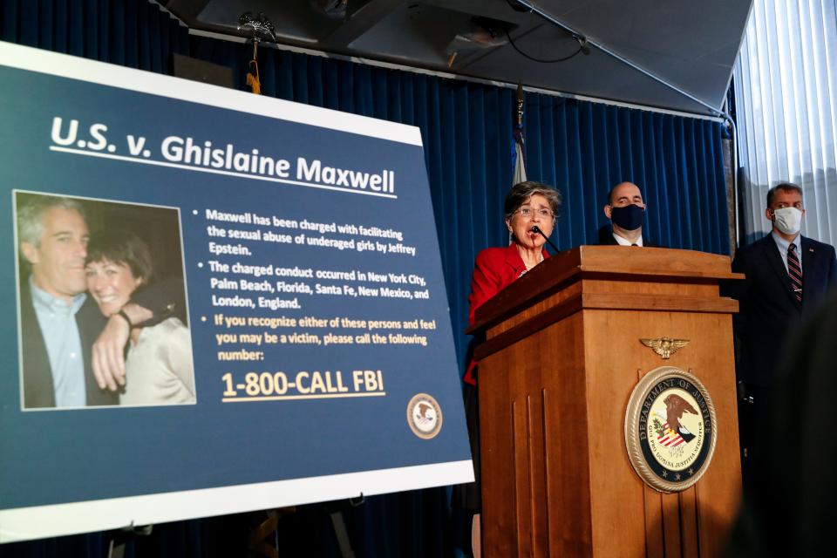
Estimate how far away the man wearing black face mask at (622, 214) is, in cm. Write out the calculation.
Edge pixels: (622, 181), (622, 245)
True span ≈ 31.8 cm
Apparent span = 245 - 181 = 64 px
Focal length ≈ 820 px
Depth = focal length × true span / apparent span = 820 × 31.8 / 64 = 407.4 cm
